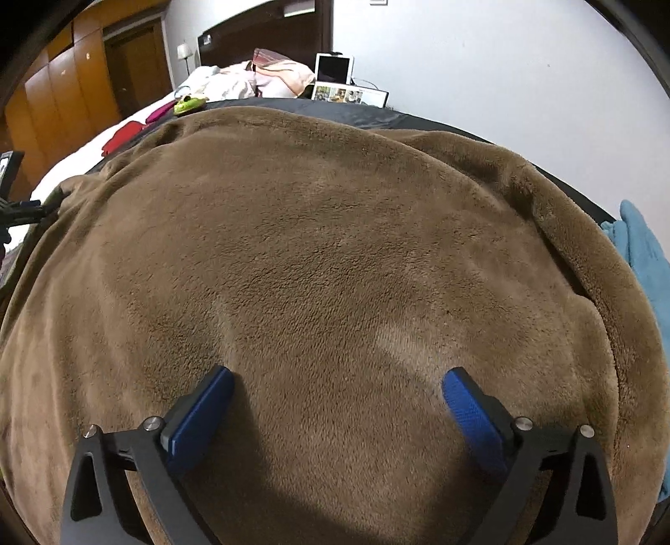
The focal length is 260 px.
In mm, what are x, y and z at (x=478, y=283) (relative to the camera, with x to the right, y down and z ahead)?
(81, -6, 136)

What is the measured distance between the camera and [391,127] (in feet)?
0.994

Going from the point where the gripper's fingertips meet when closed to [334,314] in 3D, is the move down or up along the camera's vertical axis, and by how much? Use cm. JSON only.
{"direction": "up", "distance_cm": 2.7}

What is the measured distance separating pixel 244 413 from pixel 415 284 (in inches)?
4.16

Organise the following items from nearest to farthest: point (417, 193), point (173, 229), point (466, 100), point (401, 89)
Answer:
point (173, 229)
point (417, 193)
point (466, 100)
point (401, 89)

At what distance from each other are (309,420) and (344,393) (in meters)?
0.019

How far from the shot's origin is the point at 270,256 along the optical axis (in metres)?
0.139

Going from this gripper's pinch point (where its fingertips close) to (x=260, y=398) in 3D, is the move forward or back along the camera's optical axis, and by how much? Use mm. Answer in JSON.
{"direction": "back", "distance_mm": 29}

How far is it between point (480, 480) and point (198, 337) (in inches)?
5.88

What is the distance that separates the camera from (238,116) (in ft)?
0.738

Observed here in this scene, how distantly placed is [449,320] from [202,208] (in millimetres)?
175

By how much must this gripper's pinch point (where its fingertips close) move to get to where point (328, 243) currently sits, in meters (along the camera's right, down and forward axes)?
(-0.008, -0.066, 0.017)

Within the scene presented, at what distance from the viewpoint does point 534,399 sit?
0.095m

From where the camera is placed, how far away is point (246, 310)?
122 millimetres

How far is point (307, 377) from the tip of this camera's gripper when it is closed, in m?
0.028

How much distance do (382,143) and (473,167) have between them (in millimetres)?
87

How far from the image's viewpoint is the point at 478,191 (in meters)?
0.188

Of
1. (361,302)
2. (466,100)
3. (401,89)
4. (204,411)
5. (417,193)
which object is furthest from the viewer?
(401,89)

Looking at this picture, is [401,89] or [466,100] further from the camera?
[401,89]

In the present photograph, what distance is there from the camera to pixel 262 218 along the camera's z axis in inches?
6.12

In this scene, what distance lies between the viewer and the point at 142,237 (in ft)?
0.479

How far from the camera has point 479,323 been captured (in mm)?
123

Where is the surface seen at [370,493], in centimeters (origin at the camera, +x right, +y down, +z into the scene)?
(1.2, 7.8, 7.9)

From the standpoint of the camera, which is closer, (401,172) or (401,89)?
(401,172)

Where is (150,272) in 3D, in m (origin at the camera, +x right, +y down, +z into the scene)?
(-0.119, -0.014, 0.131)

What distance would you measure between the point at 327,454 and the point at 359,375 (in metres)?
0.037

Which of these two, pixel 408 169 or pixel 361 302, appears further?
pixel 408 169
